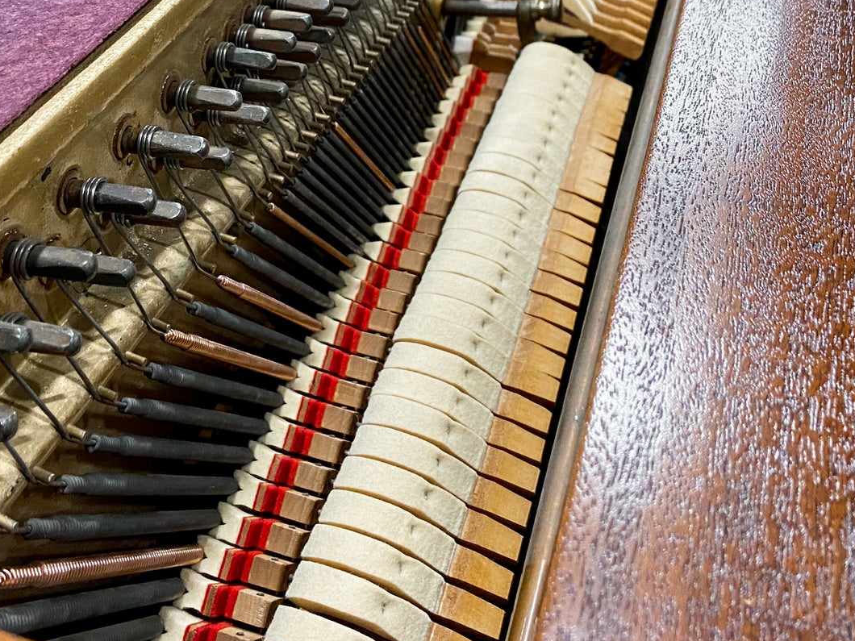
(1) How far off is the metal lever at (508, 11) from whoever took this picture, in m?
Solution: about 0.837 metres
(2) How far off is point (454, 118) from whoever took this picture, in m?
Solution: about 0.811 metres
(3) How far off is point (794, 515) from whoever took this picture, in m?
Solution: about 0.507 metres
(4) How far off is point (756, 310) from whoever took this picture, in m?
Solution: about 0.549 metres
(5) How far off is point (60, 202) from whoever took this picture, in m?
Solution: about 0.560 metres
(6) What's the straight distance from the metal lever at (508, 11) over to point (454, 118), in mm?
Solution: about 65 millimetres
